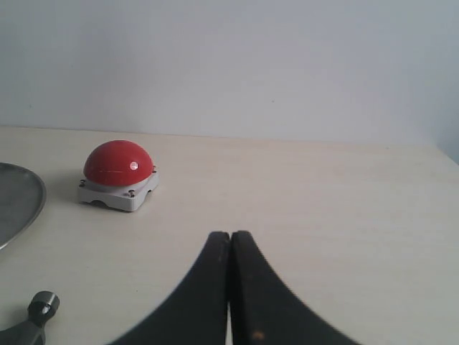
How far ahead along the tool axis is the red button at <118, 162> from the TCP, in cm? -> about 32.8 cm
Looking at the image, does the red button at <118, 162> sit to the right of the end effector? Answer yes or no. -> no
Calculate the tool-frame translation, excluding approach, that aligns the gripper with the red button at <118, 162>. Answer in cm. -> left: 13.9 cm; down: 9.0 cm
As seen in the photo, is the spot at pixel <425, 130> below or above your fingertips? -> above
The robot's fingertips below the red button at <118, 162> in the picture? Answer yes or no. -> yes
